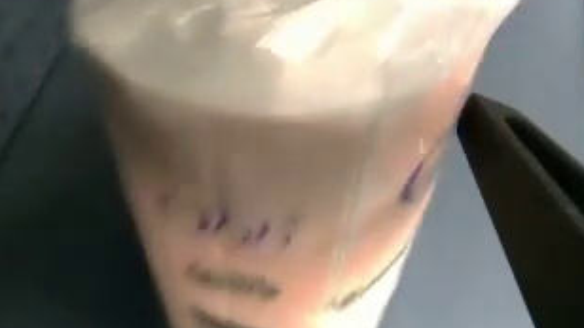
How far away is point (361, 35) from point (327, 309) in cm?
7.9

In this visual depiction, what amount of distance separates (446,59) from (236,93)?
0.031 metres

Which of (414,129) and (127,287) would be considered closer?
(414,129)

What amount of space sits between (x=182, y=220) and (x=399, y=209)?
4.1 centimetres

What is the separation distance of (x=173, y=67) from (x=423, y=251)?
202 millimetres

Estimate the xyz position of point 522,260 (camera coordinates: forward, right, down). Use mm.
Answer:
(112, 37, 16)

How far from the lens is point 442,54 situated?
0.312 ft

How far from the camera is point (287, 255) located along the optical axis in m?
0.123

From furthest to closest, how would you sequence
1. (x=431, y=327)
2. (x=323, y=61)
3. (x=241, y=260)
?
(x=431, y=327) → (x=241, y=260) → (x=323, y=61)

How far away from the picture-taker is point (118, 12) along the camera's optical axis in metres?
0.093

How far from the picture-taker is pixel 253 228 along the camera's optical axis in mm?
114

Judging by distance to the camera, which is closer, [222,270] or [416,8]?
[416,8]

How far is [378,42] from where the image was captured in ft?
0.304

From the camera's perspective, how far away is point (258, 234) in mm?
115

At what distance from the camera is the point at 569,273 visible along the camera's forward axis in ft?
0.327

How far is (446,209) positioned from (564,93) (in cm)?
8.7

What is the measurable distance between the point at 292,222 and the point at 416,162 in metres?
0.024

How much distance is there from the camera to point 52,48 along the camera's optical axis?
33.9 centimetres

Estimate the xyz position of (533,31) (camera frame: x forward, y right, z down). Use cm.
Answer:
(34.0, 12.1, -6.8)

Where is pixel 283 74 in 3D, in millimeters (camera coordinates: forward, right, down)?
(88, -1, -13)

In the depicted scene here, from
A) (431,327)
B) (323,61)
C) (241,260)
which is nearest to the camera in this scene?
(323,61)

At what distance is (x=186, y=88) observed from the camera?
88 mm
